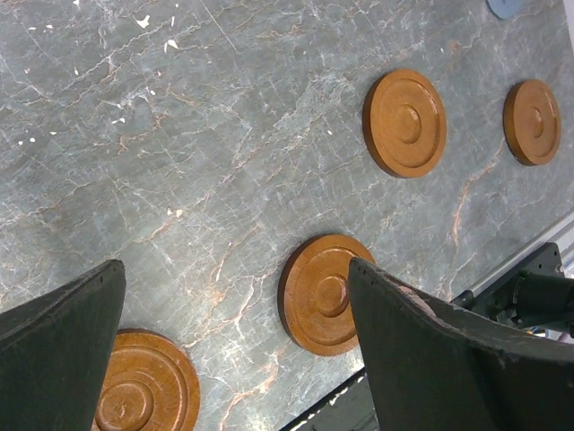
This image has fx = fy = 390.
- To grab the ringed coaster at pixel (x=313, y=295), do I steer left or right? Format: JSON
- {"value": "right"}
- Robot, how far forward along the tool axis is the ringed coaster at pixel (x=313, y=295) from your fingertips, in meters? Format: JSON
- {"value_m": 0.083}
